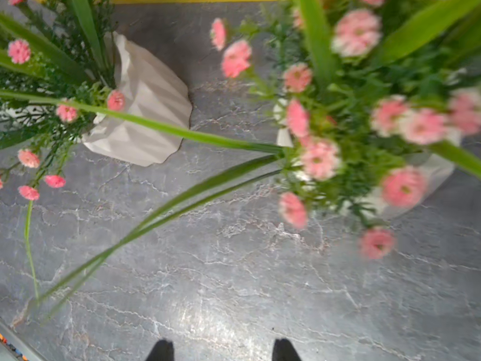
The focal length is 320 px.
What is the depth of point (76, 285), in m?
0.324
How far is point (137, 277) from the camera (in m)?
0.294
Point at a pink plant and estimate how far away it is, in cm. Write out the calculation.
Location: (356, 32)
Edges: (334, 32), (380, 32)
Apparent span = 380 - 334 = 46 px
Real span ≈ 1.2 cm
Distance from the camera = focal length · real span / apparent span = 320 · 1.2 / 46 = 8.3 cm
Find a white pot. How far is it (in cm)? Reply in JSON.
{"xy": [155, 91], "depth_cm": 25.1}
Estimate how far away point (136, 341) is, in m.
0.283
